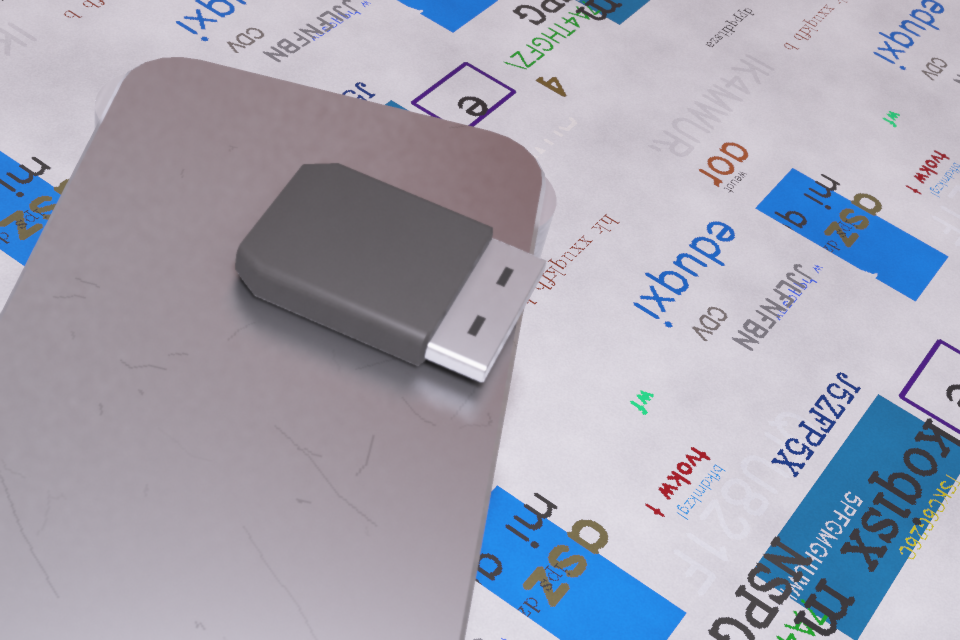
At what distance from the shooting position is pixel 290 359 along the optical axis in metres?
0.291

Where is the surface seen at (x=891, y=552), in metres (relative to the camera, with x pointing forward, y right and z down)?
(0.504, 0.131, 0.074)

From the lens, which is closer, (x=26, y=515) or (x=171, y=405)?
(x=26, y=515)

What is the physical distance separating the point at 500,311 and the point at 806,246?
32.2cm

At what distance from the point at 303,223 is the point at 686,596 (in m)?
0.223

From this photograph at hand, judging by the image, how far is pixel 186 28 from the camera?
2.026 ft

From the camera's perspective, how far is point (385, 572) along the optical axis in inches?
10.36

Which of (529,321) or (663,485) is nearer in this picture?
(663,485)

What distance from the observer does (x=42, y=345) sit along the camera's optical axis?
0.926 ft

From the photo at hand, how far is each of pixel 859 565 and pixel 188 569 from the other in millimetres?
296

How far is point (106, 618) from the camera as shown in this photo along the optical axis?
9.74 inches

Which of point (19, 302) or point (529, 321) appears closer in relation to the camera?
point (19, 302)

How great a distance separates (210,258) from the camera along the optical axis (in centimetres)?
30.5

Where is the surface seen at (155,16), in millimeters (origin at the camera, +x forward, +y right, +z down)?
(619, -127, -119)

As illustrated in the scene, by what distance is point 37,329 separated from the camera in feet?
0.933

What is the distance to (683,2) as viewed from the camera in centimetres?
69.6

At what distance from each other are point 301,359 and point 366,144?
0.064m
